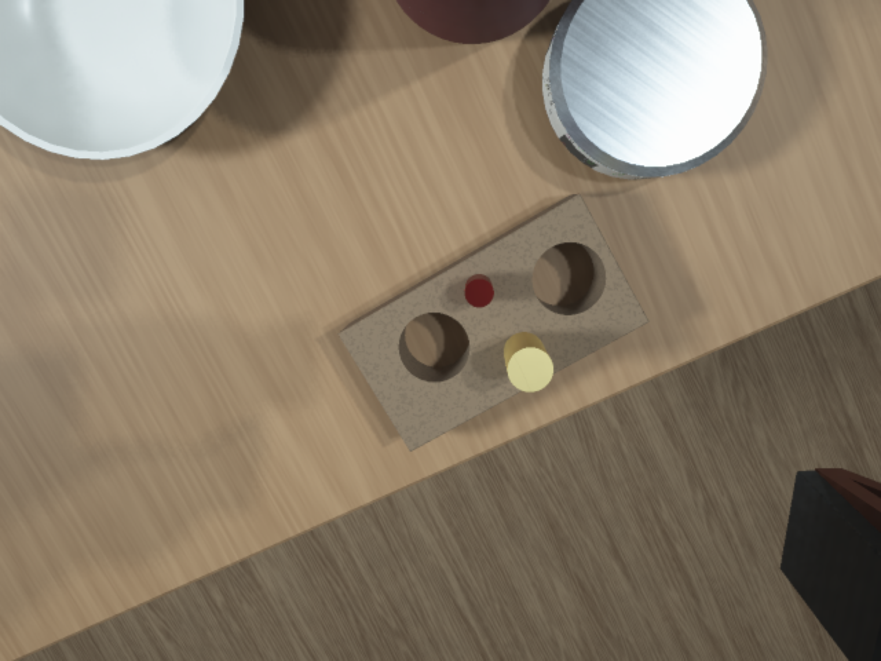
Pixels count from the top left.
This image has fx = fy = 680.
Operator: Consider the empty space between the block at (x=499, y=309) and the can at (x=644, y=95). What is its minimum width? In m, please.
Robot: 0.014m.
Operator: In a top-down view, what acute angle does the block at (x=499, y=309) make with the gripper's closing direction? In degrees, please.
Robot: 29 degrees.
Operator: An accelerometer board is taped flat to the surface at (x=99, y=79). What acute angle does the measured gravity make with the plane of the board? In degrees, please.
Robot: 90 degrees.
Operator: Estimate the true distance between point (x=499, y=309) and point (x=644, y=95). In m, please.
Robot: 0.102m.
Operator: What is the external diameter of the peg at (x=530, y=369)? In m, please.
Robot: 0.018m.
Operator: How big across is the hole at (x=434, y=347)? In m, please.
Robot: 0.031m.
